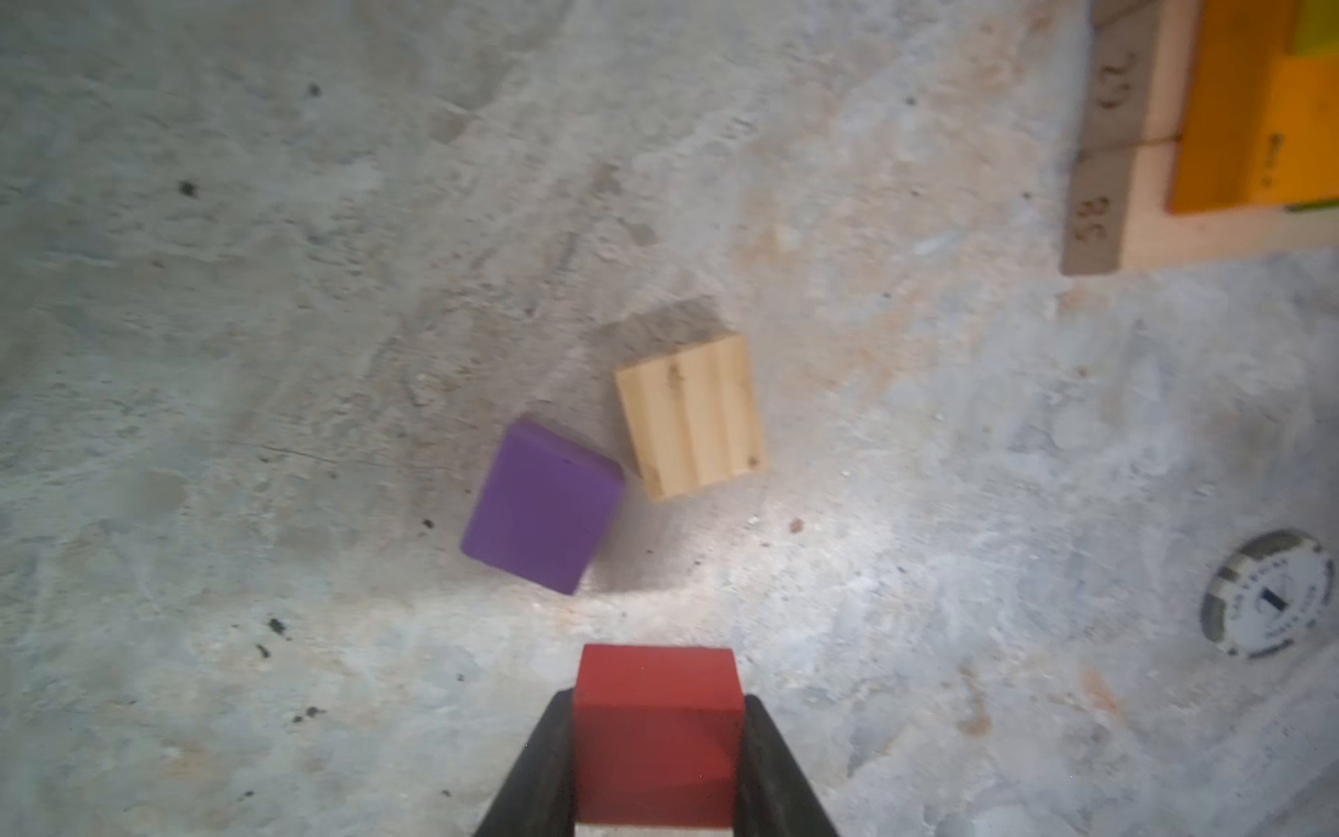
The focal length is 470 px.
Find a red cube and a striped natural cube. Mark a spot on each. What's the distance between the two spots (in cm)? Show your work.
Red cube: pixel (657, 702), depth ≈ 8.1 cm
Striped natural cube: pixel (685, 393), depth ≈ 10.4 cm
Difference across the image ≈ 5.3 cm
Depth difference = 10.4 - 8.1 = 2.3 cm
Straight-line distance = sqrt(difference across the image^2 + depth difference^2) = sqrt(5.3^2 + 2.3^2) = 5.8 cm
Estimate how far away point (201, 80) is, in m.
0.095
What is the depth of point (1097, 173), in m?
0.108
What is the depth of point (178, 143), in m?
0.097
